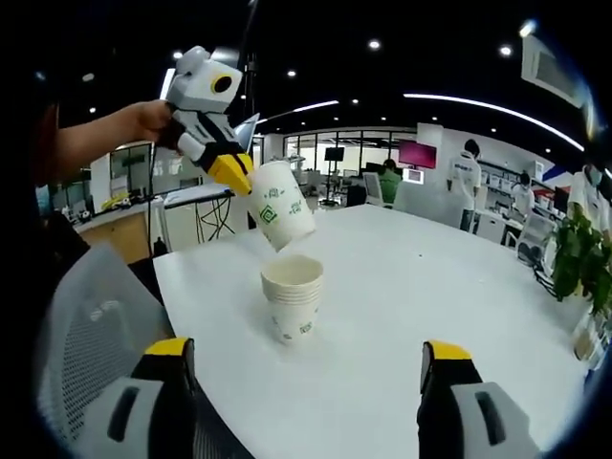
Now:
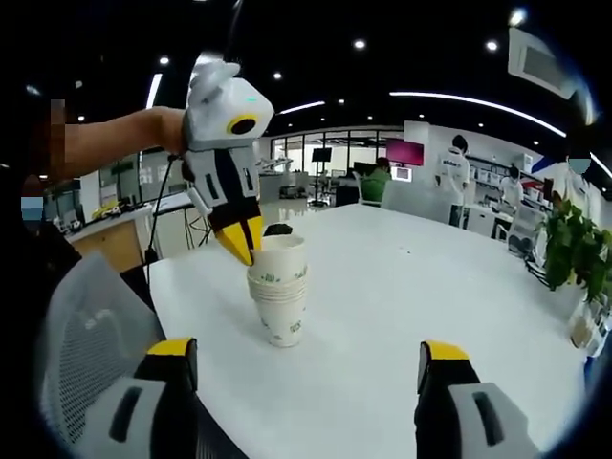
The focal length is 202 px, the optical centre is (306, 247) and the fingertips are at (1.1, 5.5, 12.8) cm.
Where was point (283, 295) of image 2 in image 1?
[295, 296]
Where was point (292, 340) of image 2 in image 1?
[301, 340]
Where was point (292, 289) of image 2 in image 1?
[304, 291]
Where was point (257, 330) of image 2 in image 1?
[267, 328]
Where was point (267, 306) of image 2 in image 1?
[278, 306]
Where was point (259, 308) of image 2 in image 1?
[271, 306]
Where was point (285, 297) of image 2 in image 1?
[297, 299]
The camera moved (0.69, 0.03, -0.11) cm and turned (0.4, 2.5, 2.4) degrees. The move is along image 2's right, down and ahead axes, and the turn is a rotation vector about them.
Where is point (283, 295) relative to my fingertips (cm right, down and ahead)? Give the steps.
Match in image 1: (295, 296)
Lens distortion: small
With the camera's turn undone = (295, 296) rotated by (-0.4, -2.5, -2.4) degrees = (288, 298)
Disparity in x = 288 - 283 = 5 px, too small to triangulate
Estimated depth ≈ 21.0 cm
Right of the camera ≈ -2.5 cm
Down from the camera ≈ 5.1 cm
From the fingertips = (right, down, depth) - fingertips = (-2.5, 5.1, 21.0) - (1.1, 5.5, 12.8) = (-3.6, -0.4, 8.2) cm
Is that point where the fingertips would close? no
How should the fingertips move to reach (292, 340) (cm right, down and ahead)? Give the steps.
Match in image 1: (301, 340)
Lens distortion: small
With the camera's turn undone = (301, 340) rotated by (-0.4, -2.5, -2.4) degrees = (296, 342)
Disparity in x = 296 - 292 = 4 px, too small to triangulate
Estimated depth ≈ 25.1 cm
Right of the camera ≈ -2.0 cm
Down from the camera ≈ 12.6 cm
From the fingertips = (right, down, depth) - fingertips = (-2.0, 12.6, 25.1) - (1.1, 5.5, 12.8) = (-3.1, 7.1, 12.3) cm
Is that point where the fingertips would close? no
